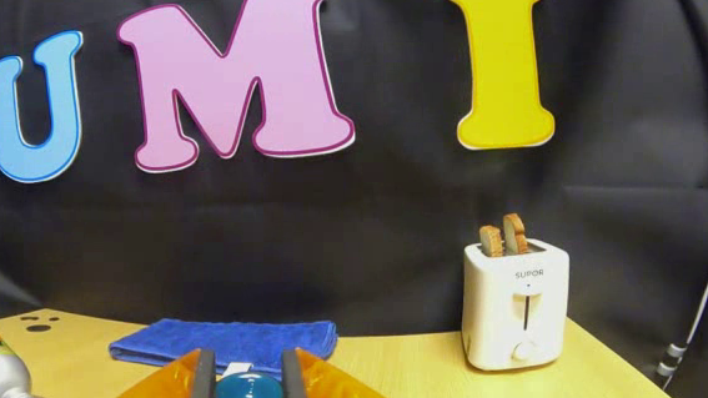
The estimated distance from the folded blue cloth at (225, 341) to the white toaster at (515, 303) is 46.2 cm.
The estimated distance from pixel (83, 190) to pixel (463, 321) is 75.4 cm.
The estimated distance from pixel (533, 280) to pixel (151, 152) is 64.1 cm.
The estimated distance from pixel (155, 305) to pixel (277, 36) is 62.5 cm.
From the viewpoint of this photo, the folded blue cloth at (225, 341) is 61.6 cm away.
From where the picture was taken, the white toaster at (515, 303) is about 43.0 cm away.
